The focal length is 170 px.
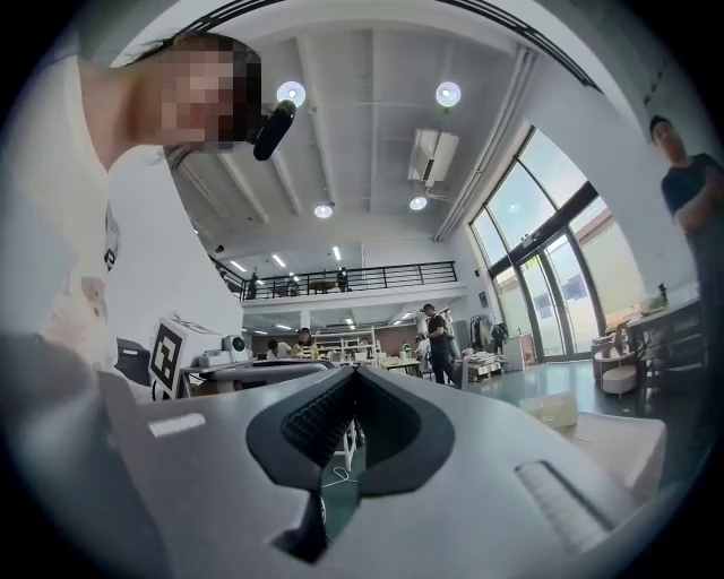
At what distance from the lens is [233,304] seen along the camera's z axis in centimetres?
297.9

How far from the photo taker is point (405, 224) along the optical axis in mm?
6157

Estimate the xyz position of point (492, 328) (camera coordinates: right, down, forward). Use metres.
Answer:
(3.309, 1.094, 3.545)

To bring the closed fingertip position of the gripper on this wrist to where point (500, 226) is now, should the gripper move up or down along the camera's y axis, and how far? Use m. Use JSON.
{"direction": "up", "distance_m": 1.569}

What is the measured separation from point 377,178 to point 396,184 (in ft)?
2.245

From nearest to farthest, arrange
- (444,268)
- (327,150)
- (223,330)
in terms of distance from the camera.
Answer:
(223,330) → (327,150) → (444,268)

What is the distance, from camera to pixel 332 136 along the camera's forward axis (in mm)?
3613

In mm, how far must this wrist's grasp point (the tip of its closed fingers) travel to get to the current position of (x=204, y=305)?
3241

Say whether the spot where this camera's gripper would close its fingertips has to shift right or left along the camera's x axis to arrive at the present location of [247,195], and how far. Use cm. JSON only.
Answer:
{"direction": "left", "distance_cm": 359.5}

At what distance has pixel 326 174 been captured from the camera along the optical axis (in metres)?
4.493

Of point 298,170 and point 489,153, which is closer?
point 489,153

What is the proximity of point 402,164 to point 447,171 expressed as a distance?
1.324 meters

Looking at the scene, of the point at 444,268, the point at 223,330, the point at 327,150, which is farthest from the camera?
the point at 444,268

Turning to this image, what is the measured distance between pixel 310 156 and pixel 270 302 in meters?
4.590

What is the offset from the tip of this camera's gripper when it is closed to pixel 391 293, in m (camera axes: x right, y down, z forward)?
(1.009, 0.222, 5.060)

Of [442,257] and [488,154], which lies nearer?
[488,154]

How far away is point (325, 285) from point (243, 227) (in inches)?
170.80

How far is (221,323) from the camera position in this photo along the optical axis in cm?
253.1

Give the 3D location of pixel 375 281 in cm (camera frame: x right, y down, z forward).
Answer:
(53.2, -11.8, 573.9)

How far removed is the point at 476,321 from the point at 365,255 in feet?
13.660

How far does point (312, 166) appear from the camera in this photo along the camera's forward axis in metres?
4.438

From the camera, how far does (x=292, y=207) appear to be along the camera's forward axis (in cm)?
570.0

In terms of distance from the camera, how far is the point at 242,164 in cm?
385.0

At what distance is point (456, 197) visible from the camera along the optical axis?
4363 mm

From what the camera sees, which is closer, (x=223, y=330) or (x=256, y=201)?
(x=223, y=330)

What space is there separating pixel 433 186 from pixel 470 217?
1481 mm

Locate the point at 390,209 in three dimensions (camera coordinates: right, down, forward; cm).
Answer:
(118.0, -279.4, 603.0)
